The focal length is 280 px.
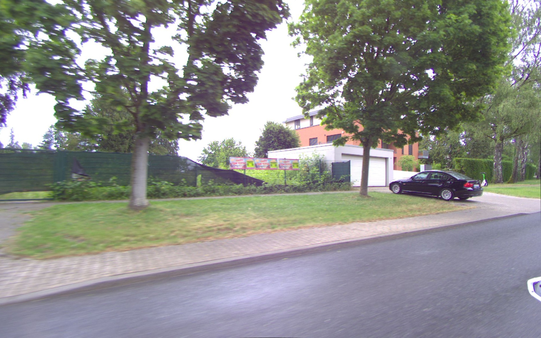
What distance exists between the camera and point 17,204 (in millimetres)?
8632

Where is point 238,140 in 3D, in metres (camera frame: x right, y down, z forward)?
(-7.30, -6.25, 59.62)

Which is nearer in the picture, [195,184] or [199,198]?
[199,198]

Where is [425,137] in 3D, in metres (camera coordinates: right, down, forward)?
(30.53, -6.42, 55.23)

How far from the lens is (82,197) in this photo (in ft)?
34.5

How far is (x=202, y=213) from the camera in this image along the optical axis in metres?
7.71

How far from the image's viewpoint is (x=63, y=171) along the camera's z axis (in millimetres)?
10620

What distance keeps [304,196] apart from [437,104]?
7331 millimetres

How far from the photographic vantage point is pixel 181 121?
6513mm

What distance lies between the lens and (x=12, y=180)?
988 centimetres

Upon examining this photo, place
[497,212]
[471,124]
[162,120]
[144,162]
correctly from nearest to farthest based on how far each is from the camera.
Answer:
1. [162,120]
2. [144,162]
3. [497,212]
4. [471,124]

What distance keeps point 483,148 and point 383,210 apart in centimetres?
5127

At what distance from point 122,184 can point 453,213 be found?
12.6 metres

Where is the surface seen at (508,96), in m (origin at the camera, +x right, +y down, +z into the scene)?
(17.33, -5.29, 20.38)

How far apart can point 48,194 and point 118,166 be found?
2504 millimetres

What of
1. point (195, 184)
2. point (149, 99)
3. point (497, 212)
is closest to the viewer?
point (149, 99)

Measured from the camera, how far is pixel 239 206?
29.2ft

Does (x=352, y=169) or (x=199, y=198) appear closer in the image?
(x=199, y=198)

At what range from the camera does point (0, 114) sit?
2314 cm

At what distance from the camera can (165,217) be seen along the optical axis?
23.5ft

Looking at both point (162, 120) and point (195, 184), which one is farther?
point (195, 184)

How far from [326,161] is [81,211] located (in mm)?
15870

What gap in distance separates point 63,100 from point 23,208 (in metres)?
3.76
